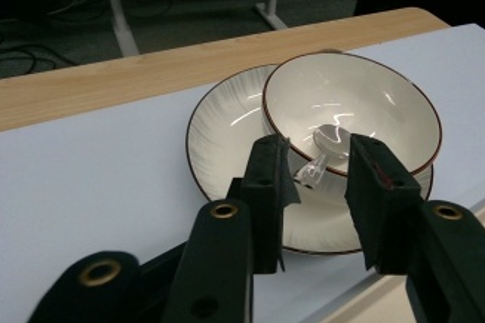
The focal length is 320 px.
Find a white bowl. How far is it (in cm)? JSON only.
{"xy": [335, 89], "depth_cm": 24.1}
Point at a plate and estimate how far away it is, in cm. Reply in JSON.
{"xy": [226, 122], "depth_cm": 25.8}
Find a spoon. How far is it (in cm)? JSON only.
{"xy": [331, 137], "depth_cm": 23.4}
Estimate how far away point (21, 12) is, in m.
1.201
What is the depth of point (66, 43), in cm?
140.0
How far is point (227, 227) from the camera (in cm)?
6.5
